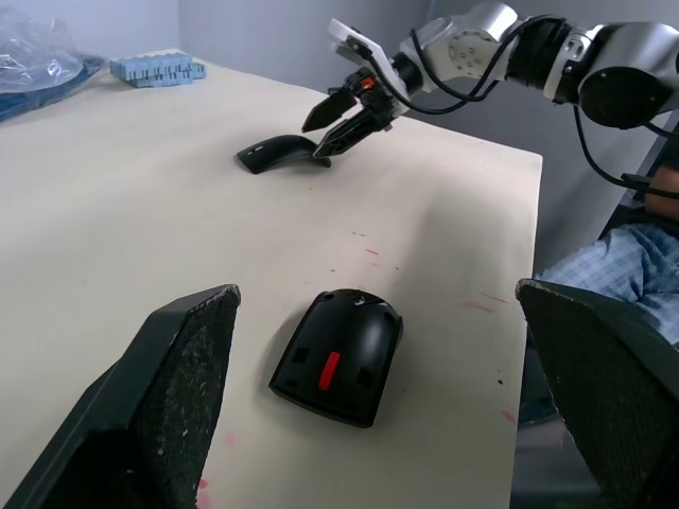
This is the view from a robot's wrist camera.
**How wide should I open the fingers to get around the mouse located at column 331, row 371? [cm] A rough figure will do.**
about 6 cm

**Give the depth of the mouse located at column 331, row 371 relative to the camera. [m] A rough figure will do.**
about 0.21 m

